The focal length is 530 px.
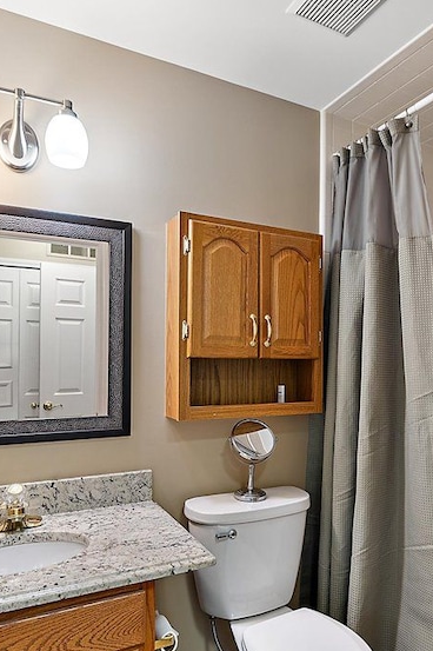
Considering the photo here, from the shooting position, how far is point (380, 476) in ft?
5.97

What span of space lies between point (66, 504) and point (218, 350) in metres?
0.69

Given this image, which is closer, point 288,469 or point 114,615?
point 114,615

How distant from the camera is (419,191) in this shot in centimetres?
177

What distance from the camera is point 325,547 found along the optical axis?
1.95m

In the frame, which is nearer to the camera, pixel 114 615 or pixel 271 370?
pixel 114 615

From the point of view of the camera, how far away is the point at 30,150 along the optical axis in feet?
5.50

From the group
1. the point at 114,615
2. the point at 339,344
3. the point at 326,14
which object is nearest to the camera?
the point at 114,615

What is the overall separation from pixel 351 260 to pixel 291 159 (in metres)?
0.51

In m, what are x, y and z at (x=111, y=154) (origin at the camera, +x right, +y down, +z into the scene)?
(-0.35, -0.57, 1.85)

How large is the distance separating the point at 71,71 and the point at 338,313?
1243 millimetres

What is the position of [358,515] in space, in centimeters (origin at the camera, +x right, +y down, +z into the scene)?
(51, 67, 179)

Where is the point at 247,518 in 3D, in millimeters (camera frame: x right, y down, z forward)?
(107, 648, 1721)

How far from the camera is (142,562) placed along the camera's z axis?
49.9 inches

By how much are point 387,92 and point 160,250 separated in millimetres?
1091

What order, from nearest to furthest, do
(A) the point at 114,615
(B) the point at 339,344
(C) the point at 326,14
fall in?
(A) the point at 114,615, (C) the point at 326,14, (B) the point at 339,344

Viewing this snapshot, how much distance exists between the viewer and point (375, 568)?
5.92 ft

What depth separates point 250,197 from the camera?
2083 millimetres

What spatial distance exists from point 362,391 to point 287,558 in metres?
0.65

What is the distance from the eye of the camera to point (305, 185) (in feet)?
7.25

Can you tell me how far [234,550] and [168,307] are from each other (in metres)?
0.86

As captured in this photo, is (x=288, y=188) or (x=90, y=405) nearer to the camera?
(x=90, y=405)

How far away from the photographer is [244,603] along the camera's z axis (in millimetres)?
1729
